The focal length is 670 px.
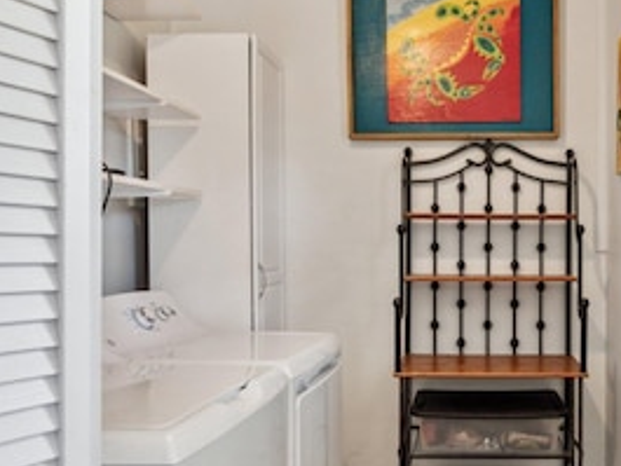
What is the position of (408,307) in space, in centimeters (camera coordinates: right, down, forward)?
(43, 31, 276)

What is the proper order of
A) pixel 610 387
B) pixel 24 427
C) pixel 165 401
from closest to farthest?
pixel 24 427 < pixel 165 401 < pixel 610 387

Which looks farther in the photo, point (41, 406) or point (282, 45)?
point (282, 45)

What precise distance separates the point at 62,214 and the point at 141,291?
1584 mm

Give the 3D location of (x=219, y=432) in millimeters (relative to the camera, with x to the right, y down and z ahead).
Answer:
(-154, 372, 1315)

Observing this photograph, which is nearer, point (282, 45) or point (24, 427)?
point (24, 427)

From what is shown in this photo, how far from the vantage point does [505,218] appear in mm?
2547

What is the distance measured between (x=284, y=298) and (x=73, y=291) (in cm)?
195

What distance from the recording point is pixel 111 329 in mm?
2071

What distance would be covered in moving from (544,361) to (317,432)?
3.41ft

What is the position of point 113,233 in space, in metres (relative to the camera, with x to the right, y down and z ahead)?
(-0.64, 0.00, 2.51)

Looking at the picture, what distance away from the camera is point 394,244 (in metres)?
2.81

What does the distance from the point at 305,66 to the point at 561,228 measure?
1279 millimetres

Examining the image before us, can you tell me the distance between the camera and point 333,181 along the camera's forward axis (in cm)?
287

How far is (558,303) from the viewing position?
263 centimetres

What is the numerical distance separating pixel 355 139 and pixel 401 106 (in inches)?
9.5

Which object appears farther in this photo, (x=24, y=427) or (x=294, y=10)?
(x=294, y=10)

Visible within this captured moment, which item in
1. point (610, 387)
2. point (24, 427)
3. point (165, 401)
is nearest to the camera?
point (24, 427)

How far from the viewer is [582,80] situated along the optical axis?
2.63 metres

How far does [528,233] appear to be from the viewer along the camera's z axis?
2.67m

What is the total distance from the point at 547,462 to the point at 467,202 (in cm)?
114

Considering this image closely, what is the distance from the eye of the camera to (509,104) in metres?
2.67

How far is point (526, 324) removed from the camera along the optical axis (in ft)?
8.73
